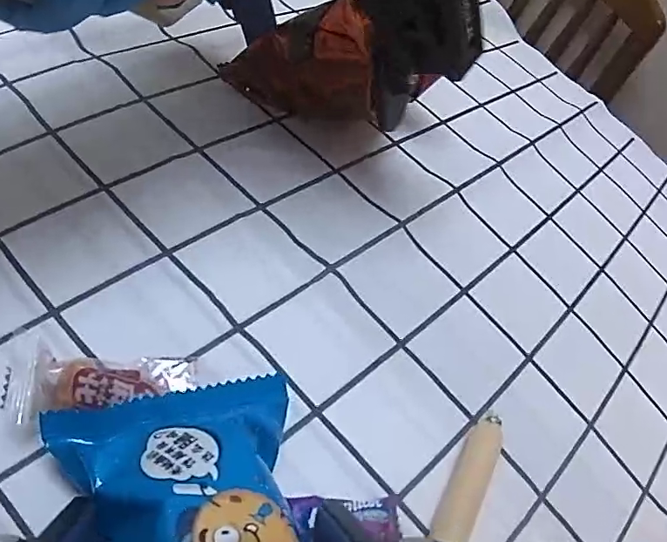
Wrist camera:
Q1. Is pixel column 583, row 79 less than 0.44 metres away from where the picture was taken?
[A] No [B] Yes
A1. A

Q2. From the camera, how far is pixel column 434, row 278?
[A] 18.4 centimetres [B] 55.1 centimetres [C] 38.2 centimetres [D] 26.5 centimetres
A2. D

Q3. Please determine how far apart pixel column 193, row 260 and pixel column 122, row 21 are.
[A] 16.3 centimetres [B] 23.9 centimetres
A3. A

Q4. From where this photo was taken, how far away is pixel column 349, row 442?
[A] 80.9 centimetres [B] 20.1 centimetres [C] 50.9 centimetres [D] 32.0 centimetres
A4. B

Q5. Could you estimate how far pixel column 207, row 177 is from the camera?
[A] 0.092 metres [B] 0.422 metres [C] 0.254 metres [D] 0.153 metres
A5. C

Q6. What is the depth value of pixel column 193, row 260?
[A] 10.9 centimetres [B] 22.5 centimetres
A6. B

